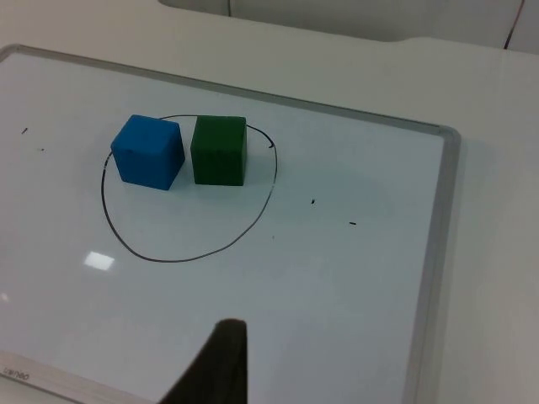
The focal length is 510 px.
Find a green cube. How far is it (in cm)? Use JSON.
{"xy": [220, 136], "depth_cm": 48.3}
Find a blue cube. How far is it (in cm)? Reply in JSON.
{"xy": [146, 147], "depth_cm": 47.7}
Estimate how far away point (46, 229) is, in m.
0.48
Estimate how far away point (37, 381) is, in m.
0.38
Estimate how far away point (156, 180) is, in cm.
50.2
